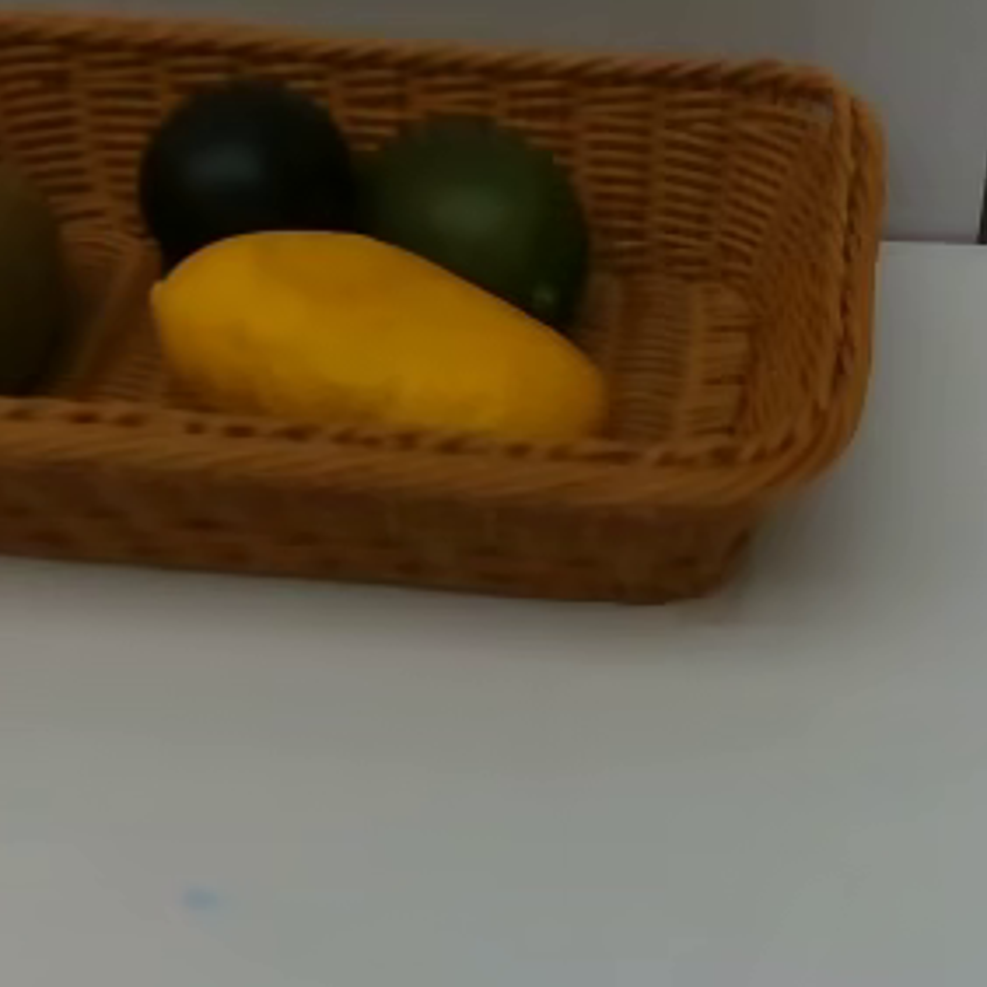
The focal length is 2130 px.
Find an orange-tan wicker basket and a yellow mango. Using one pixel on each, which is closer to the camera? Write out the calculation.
Orange-tan wicker basket: at (733, 180), depth: about 64.7 cm
Yellow mango: at (306, 327), depth: about 53.8 cm
Comparison: 53.8 < 64.7
Closer to the camera: yellow mango
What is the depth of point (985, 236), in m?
0.697
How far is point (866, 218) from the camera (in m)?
0.578
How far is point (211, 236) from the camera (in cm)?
58.8
